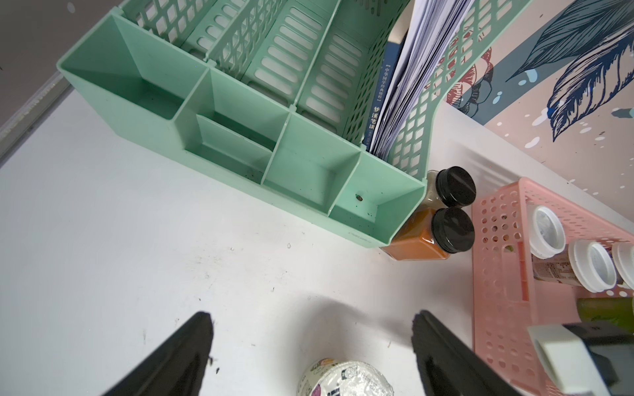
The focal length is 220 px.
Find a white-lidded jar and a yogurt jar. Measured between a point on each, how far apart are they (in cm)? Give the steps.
White-lidded jar: pixel (546, 235), depth ≈ 31.0 cm
Yogurt jar: pixel (333, 377), depth ≈ 19.3 cm
Gap in the image plane ≈ 32.3 cm
Depth gap = 31.0 - 19.3 = 11.7 cm
Total distance = √(gap in the image plane² + depth gap²) = √(32.3² + 11.7²) = 34.4 cm
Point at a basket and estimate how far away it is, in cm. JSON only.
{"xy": [516, 301], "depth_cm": 27.5}
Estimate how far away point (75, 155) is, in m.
0.223
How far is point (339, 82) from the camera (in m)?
0.361
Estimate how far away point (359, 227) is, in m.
0.301
